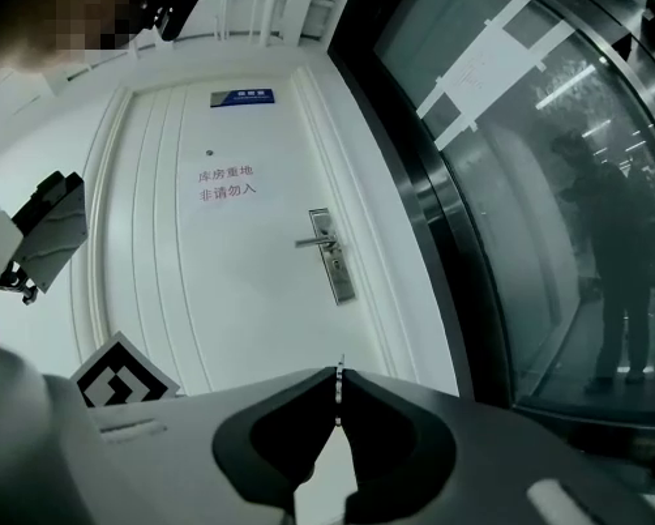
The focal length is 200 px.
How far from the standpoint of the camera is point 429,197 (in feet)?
2.347

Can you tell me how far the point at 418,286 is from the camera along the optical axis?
670mm

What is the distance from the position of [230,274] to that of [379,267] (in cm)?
46.3

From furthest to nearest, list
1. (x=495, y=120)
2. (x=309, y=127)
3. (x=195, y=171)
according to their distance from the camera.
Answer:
(x=309, y=127) → (x=195, y=171) → (x=495, y=120)

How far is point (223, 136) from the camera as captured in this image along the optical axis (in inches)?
26.01

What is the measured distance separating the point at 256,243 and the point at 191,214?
0.772ft

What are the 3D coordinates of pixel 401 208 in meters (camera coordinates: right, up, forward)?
(0.293, 0.221, 0.747)

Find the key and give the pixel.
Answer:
(341, 371)

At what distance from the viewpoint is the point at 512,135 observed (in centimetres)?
38.4

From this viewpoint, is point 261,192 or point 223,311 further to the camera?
point 261,192

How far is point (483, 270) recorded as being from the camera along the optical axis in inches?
22.87

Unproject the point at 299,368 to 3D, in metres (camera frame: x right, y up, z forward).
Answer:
(-0.087, -0.310, 0.534)

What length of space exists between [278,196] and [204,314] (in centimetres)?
43.6

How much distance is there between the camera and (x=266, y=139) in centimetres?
70.5

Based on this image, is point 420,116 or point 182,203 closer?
point 182,203

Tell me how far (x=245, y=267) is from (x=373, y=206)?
1.591 ft

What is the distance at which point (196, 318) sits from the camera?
498mm

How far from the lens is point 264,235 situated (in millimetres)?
615
